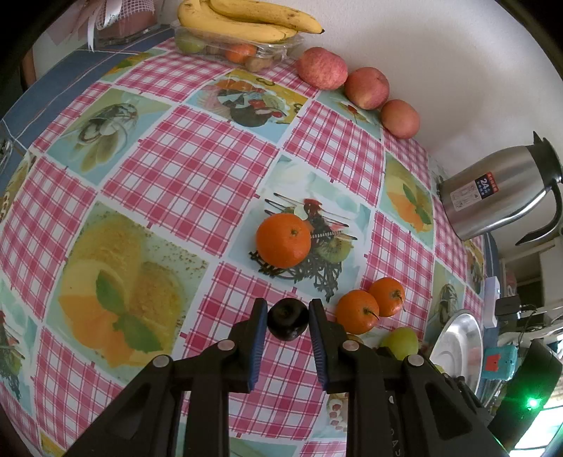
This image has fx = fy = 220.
**How far is the small dark plum at <288, 323> from where the picture was taken?**
Roughly 11.8 cm

**Compare the depth of the surface at <110, 299> and the surface at <253, 89>. Which is farther?**
The surface at <253, 89>

**I'd like the distance from the camera to the surface at <459, 204>.**
Roughly 28.2 cm

**Estimate depth: the surface at <452, 330>.**
Roughly 23.2 cm

**Give an estimate of the distance between the small dark plum at <288, 323> and the surface at <205, 181>.**
Roughly 12.8 cm

**Please report the distance between the lens and the surface at <147, 107>.**
Roughly 15.9 cm

**From the camera's point of view, is the surface at <205, 181> more than 30 cm away? Reply YES or NO.**
NO

**Need depth of the surface at <152, 99> from the camera.**
Roughly 16.2 cm

